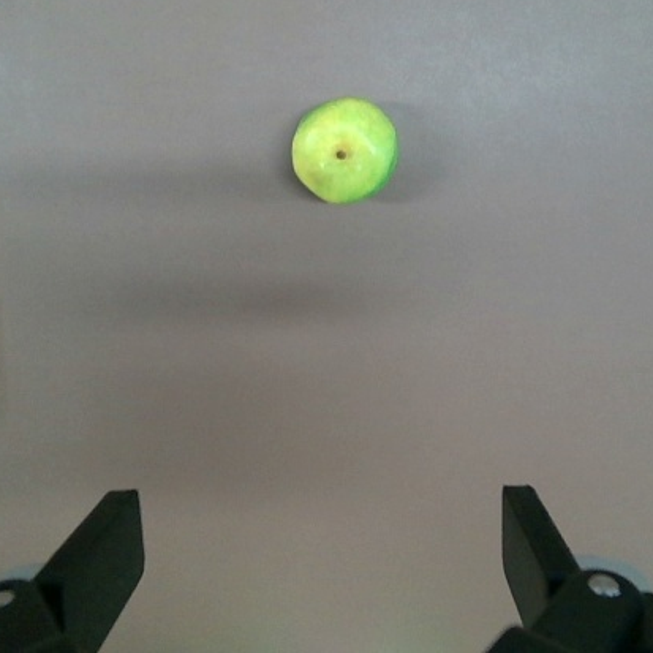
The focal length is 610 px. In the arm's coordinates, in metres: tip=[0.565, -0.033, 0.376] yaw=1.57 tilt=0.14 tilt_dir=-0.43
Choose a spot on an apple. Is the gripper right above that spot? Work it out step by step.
Apple: at (345, 149)
Going straight down, the gripper lands at: (370, 240)
Gap right in the image ≈ -0.016 m
Gap up in the image ≈ 0.080 m
Image right, in the arm's axes = (cos(yaw), sin(yaw)) = (cos(1.57), sin(1.57)) = (0.001, 1.000)
Image up, in the arm's axes = (-sin(yaw), cos(yaw)) = (-1.000, 0.001)
Move = gap right * image right + gap up * image up = -0.016 * (0.001, 1.000) + 0.080 * (-1.000, 0.001) = (-0.080, -0.016) m
Target = tip + move = (0.565, -0.033) + (-0.080, -0.016) = (0.485, -0.049) m
Distance to move = sqrt((-0.080)^2 + (-0.016)^2) = 0.082 m
Lined up (within 0.02 m)? 0.082 >= 0.02, so no
